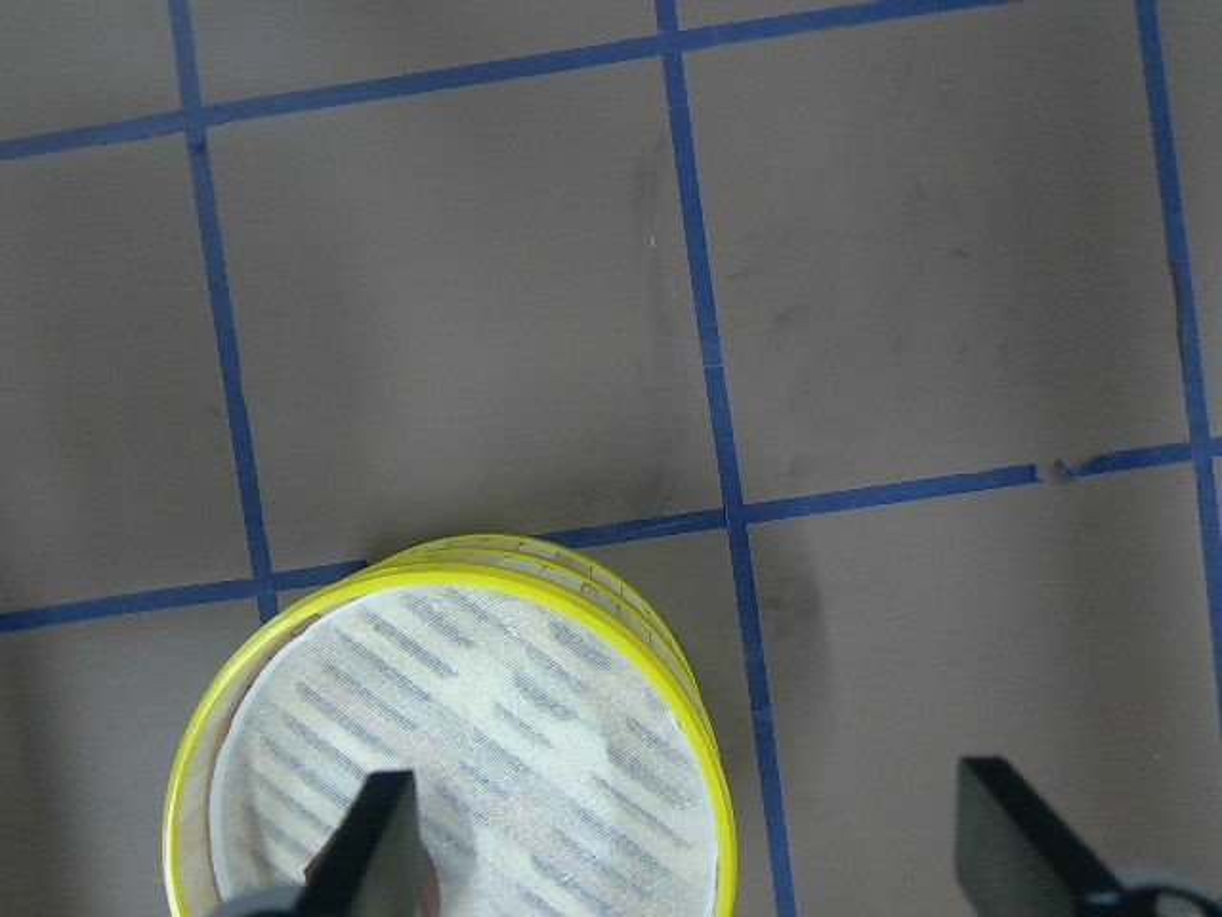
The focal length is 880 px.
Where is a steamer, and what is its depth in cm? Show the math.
Position in the image: (449, 747)
Edges: (188, 726), (709, 726)
Apparent size = 709 - 188 = 521 px
Actual size ≈ 19.9 cm
Distance from the camera = focal length × actual size / apparent size = 880 × 19.9 / 521 = 33.6 cm
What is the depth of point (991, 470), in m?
0.448
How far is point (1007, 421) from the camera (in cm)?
44.6
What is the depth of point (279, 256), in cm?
44.8
